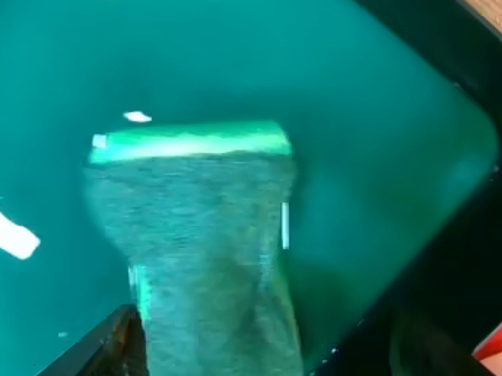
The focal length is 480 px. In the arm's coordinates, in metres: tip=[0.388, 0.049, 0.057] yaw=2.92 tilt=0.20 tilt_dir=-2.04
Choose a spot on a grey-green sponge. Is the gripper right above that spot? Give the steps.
Grey-green sponge: at (196, 219)
Spot straight below the gripper: (259, 244)
Gap right in the picture ≈ -0.017 m
Gap up in the picture ≈ 0.007 m
Picture right, in the arm's axes = (cos(yaw), sin(yaw)) = (cos(2.92), sin(2.92)) = (-0.976, 0.220)
Picture up, in the arm's axes = (-sin(yaw), cos(yaw)) = (-0.220, -0.976)
Move = gap right × picture right + gap up × picture up = -0.017 × (-0.976, 0.220) + 0.007 × (-0.220, -0.976) = (0.015, -0.011) m
Goal = tip + move = (0.388, 0.049) + (0.015, -0.011) = (0.403, 0.038) m
Length of the move = √(0.015² + (-0.011)²) = 0.019 m
Lined up (within 0.02 m)? 0.019 < 0.02, so yes
